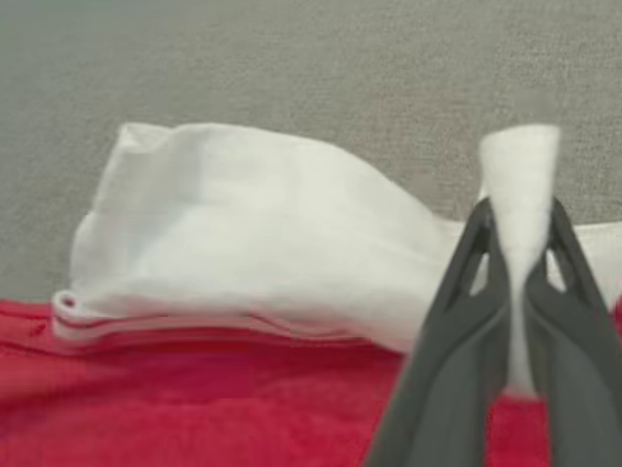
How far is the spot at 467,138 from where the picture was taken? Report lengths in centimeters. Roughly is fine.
21 centimeters.
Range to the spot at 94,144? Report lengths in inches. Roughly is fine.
12 inches.
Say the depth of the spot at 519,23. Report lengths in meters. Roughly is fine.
0.24 meters.
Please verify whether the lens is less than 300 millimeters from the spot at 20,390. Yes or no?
Yes.
